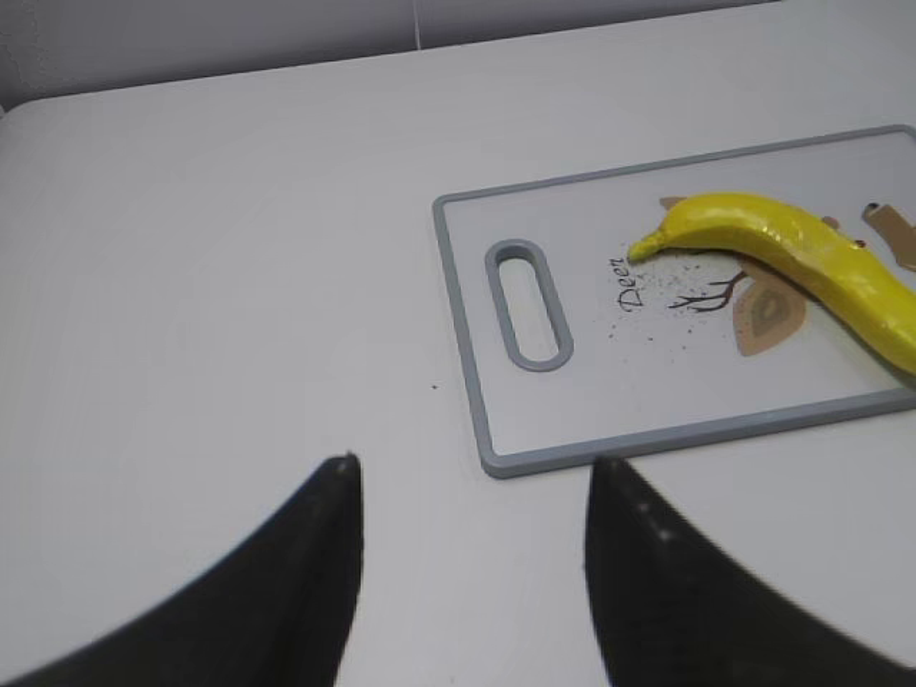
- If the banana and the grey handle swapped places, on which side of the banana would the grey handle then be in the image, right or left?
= right
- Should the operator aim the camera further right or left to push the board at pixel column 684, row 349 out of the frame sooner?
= left
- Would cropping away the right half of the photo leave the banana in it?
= no
